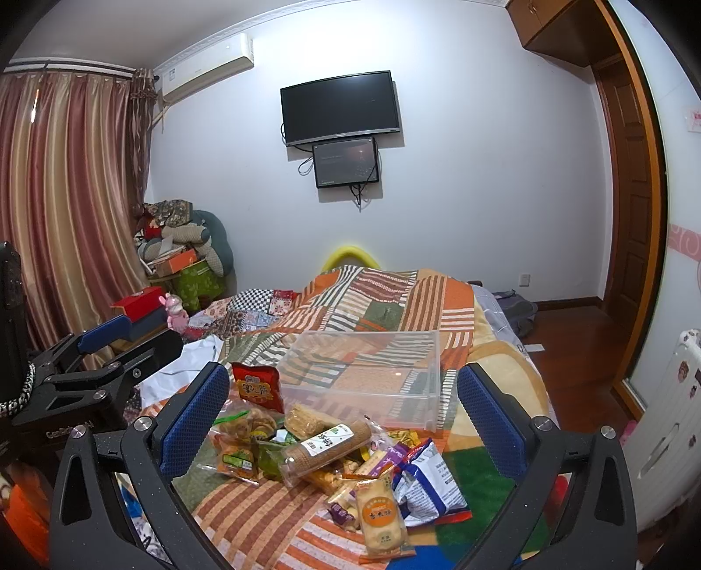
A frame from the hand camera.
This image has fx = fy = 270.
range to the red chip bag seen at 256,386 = 360mm
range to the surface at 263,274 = 1973mm
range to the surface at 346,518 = 202mm
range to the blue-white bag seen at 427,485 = 211mm
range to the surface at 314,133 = 1489mm
